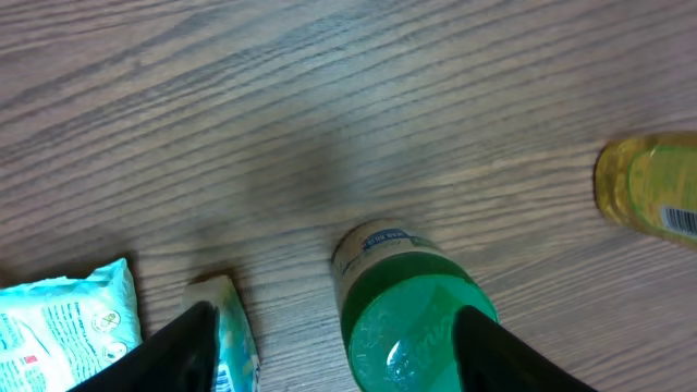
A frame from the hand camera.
From where the picture was taken, the point at (97,28) is about 18.3 centimeters away.
The distance from the camera to the point at (186,60) is 19.0 centimeters.
Between the point at (371,304) and the point at (381,138), the object deeper in the scene is the point at (381,138).
Along the camera's viewing axis, the point at (255,270) is 21.7 centimeters out.
The point at (90,366) is at a depth of 19.2 centimeters.
